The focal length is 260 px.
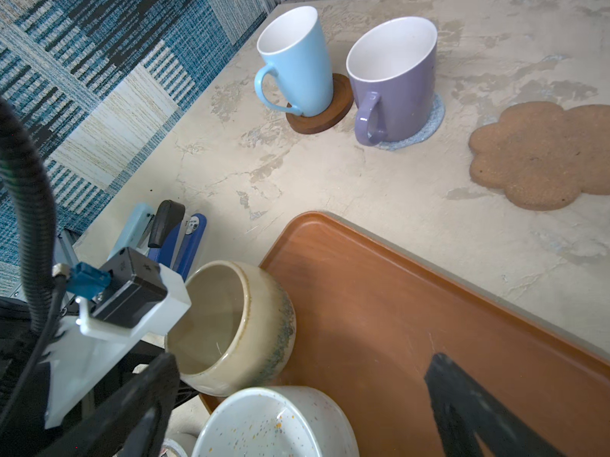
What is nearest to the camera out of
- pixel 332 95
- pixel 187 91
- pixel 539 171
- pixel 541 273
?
pixel 541 273

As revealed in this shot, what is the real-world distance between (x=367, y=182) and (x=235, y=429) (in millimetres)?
255

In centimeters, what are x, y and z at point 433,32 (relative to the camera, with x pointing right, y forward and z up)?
(12.1, 24.2, 17.4)

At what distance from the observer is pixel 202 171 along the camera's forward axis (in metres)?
0.452

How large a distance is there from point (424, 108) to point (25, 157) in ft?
1.023

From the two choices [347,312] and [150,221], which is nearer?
[347,312]

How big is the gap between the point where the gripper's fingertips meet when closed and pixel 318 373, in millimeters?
163

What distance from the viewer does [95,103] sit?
51.6 centimetres

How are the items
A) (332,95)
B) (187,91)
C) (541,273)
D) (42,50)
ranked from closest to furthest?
(541,273)
(332,95)
(42,50)
(187,91)

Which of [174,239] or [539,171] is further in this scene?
[174,239]

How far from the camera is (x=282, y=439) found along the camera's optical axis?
0.647 ft

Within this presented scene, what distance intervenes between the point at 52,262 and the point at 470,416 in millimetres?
166

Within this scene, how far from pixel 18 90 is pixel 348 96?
1.855 feet

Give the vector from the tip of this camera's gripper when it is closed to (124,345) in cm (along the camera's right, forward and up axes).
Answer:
(-10.2, 5.4, -1.4)

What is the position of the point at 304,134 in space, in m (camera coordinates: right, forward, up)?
(-0.001, 0.390, 0.135)

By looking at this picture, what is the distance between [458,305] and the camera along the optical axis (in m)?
0.219

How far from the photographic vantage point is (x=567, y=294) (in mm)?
199

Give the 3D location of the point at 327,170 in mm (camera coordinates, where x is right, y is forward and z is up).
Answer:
(30, 343, 73)

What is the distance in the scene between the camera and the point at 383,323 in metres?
0.235

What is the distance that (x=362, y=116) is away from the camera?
0.254 meters

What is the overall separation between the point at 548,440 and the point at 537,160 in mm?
209

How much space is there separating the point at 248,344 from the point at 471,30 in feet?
1.500

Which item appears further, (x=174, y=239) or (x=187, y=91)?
(x=187, y=91)

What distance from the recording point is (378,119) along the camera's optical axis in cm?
27.5

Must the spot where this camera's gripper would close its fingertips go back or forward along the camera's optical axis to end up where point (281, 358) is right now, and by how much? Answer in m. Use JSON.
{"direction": "forward", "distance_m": 0.113}

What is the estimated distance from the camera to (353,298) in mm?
255

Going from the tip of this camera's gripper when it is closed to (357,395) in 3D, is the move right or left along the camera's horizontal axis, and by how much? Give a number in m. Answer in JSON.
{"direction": "right", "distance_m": 0.046}
